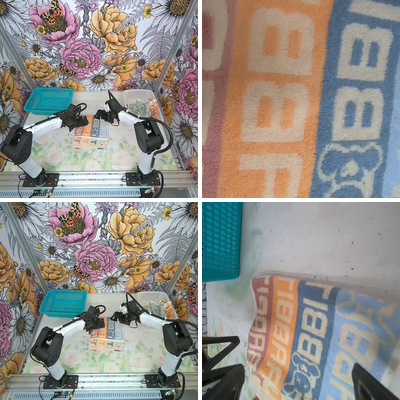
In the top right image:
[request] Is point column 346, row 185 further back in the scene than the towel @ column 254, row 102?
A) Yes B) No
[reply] A) Yes
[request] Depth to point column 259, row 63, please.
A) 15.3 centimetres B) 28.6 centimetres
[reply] A) 15.3 centimetres
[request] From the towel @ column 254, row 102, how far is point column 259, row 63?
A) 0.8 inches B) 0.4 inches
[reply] A) 0.8 inches
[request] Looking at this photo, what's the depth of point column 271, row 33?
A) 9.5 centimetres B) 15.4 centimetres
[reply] B) 15.4 centimetres
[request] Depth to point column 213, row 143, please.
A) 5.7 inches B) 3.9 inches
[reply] A) 5.7 inches
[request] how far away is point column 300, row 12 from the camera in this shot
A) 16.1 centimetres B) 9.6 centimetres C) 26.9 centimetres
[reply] A) 16.1 centimetres
